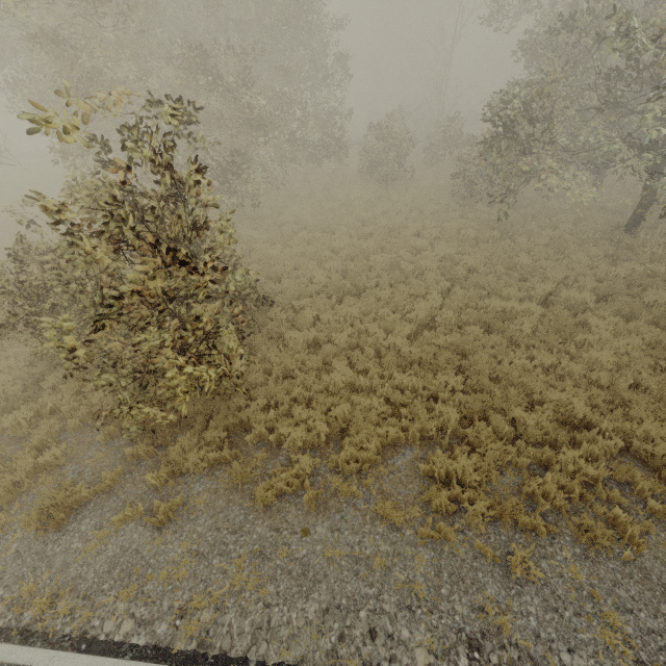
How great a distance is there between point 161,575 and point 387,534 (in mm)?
3493

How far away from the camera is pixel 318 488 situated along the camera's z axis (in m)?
6.05

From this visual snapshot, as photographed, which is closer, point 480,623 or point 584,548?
point 480,623

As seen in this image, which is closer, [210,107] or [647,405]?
[647,405]

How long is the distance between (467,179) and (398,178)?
5568mm

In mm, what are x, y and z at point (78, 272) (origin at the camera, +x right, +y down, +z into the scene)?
(-3086, -738, 4039)

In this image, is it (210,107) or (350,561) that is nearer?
(350,561)

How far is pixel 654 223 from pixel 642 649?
17556mm

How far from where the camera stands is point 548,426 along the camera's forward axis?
674 cm

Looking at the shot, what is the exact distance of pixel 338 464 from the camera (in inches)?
251

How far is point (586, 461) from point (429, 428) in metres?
2.89

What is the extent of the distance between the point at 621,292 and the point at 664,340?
2701mm

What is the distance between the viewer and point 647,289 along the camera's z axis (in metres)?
10.7

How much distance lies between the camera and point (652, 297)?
9789 millimetres

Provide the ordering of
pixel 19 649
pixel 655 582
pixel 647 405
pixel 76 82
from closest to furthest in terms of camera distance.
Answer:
pixel 19 649
pixel 655 582
pixel 647 405
pixel 76 82

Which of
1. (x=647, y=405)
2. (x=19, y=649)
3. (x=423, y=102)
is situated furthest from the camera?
(x=423, y=102)

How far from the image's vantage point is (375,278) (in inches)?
478

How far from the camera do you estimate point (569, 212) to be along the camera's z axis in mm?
16484

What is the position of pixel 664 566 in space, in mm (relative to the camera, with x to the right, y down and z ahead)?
(4922, 3469, 4945)

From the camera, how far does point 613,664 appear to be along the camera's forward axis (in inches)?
164

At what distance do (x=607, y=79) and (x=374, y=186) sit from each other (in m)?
11.6

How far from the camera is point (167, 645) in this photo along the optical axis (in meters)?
4.41

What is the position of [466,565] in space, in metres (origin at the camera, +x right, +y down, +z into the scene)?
(2.02, 3.52, 5.04)
